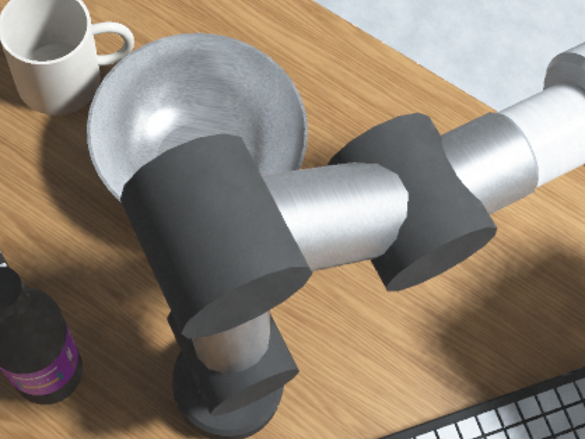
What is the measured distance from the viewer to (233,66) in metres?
0.936

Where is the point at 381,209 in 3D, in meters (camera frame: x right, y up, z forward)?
(0.047, 0.006, 0.530)

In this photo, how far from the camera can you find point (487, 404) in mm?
866

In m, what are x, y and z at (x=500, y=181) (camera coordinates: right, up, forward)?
(0.118, 0.022, 0.563)

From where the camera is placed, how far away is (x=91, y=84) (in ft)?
3.074

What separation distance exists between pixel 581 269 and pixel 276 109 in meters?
0.322

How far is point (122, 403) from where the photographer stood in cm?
85.3

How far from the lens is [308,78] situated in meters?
0.987

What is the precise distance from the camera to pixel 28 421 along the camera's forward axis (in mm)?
841

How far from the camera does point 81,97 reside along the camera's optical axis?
0.937 metres

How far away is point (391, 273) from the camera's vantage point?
0.549 meters

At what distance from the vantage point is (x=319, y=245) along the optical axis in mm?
510

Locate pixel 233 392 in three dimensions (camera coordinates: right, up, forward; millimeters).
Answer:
(-41, -119, 692)
